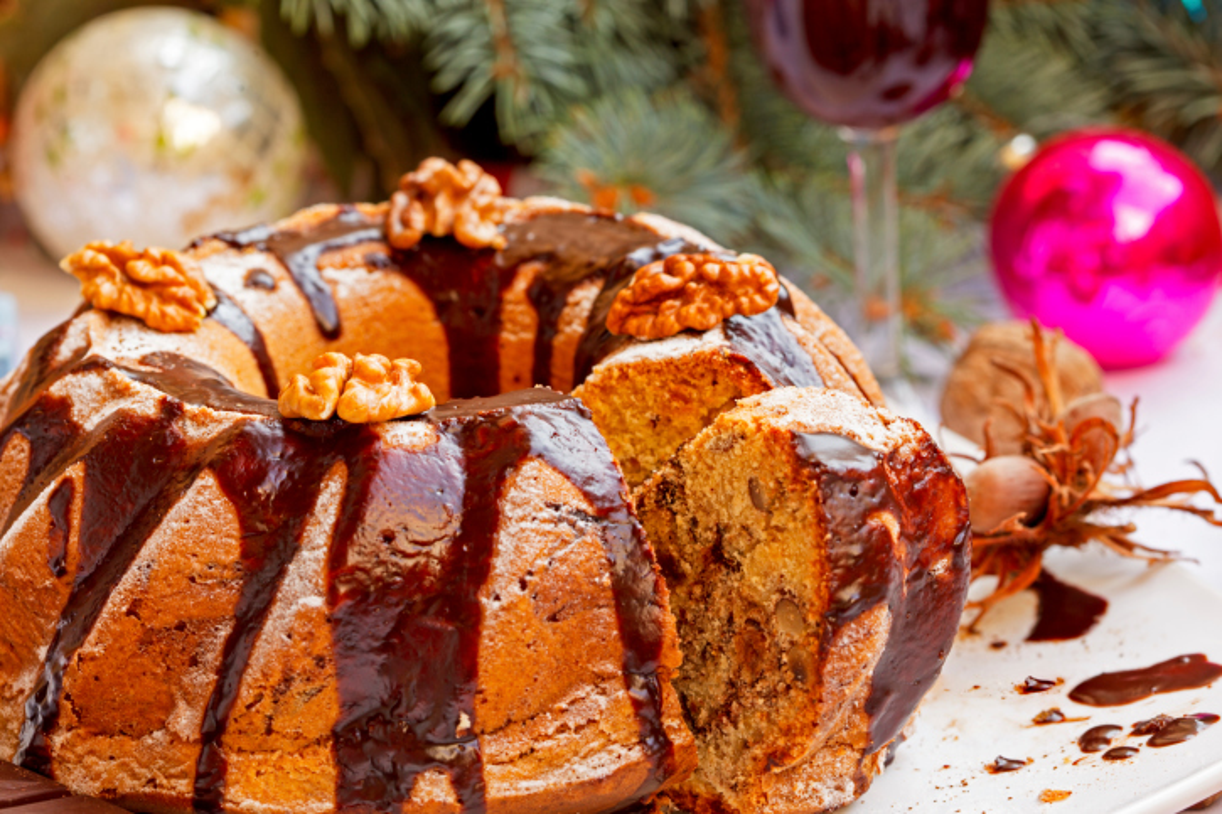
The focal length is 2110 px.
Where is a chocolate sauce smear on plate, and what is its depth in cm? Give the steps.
Position in the image: (1064, 610)
Opposite edges: (1039, 610), (1106, 610)
Size in the image = 1106 - 1039 = 67 px
Physical size ≈ 1.4 cm
Distance from the camera = focal length × physical size / size in the image = 2110 × 1.4 / 67 = 44.1 cm
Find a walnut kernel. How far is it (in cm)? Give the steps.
Position in the image: (691, 294)
Opposite edges: (607, 314), (776, 277)
Size in the image = √((776 - 607)² + (314 - 277)²) = 173 px
Physical size ≈ 3.3 cm
Distance from the camera = focal length × physical size / size in the image = 2110 × 3.3 / 173 = 40.2 cm
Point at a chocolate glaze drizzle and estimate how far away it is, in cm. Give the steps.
Position in the image: (110, 540)
Opposite edges: (19, 762), (167, 401)
Size in the image = √((167 - 19)² + (762 - 401)²) = 390 px
Physical size ≈ 6.8 cm
Distance from the camera = focal length × physical size / size in the image = 2110 × 6.8 / 390 = 36.8 cm
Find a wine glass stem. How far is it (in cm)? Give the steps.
Position in the image: (875, 250)
Opposite edges: (868, 132), (885, 378)
Size in the image = √((885 - 868)² + (378 - 132)²) = 247 px
Physical size ≈ 6.6 cm
Distance from the camera = focal length × physical size / size in the image = 2110 × 6.6 / 247 = 56.4 cm
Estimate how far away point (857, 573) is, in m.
0.36
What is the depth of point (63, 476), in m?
0.38
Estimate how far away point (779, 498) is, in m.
0.36
